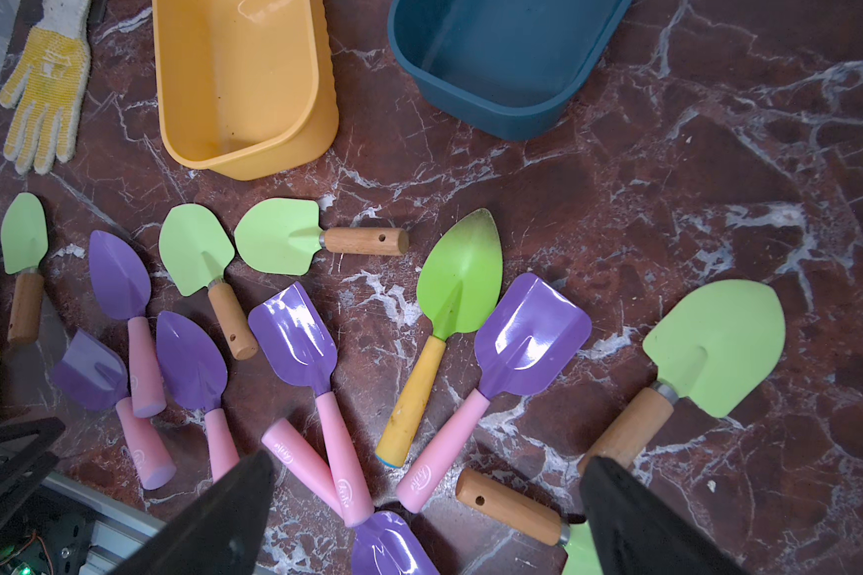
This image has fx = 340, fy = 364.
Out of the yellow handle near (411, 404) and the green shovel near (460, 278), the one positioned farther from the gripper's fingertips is the green shovel.
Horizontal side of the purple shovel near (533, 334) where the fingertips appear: left
